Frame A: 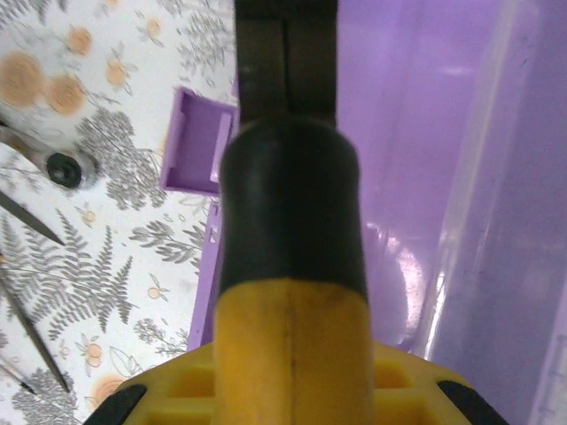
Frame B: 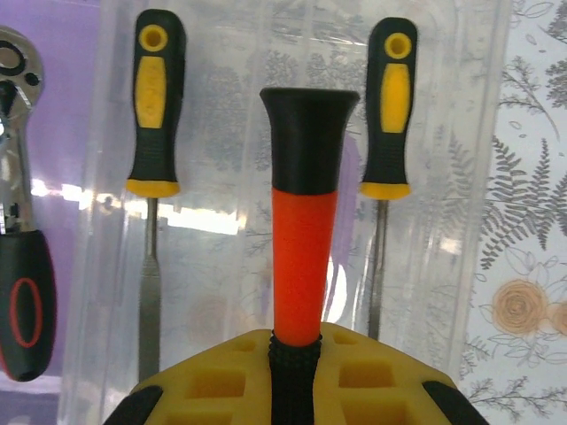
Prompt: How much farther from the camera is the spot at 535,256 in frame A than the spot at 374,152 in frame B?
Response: 3.3 in

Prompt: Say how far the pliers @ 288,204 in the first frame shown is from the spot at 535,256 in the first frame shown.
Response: roughly 8.7 in

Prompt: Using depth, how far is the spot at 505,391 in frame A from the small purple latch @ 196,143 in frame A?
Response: roughly 8.7 in

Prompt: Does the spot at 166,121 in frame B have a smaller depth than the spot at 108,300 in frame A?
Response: yes

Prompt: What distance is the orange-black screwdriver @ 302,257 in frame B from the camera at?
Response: roughly 2.6 in

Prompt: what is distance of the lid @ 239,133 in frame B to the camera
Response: roughly 9.2 in

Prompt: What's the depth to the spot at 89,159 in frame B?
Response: roughly 8.9 in

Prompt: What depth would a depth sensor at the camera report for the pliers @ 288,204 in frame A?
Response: roughly 1.7 in

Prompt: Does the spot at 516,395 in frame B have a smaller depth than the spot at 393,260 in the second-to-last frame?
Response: no

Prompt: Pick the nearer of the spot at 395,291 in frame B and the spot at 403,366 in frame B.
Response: the spot at 403,366 in frame B

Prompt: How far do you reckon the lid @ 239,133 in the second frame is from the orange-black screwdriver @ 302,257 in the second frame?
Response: roughly 7.2 in

